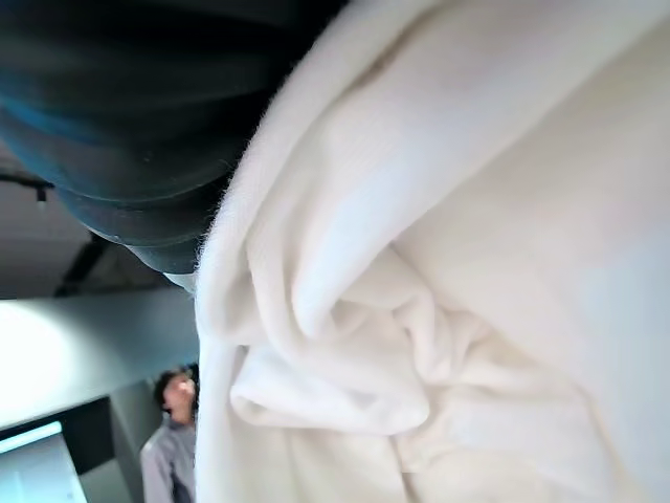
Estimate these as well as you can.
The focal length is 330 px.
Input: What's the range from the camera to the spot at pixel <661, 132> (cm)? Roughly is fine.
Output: 6 cm
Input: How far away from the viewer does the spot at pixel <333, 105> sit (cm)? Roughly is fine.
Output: 6 cm
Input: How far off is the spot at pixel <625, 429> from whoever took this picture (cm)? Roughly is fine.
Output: 9 cm
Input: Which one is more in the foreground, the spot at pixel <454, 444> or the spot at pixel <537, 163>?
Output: The spot at pixel <537, 163>
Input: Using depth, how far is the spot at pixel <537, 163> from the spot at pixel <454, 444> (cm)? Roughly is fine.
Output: 9 cm
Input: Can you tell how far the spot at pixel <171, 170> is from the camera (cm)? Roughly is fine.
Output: 6 cm
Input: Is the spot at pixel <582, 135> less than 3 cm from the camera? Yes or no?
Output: No
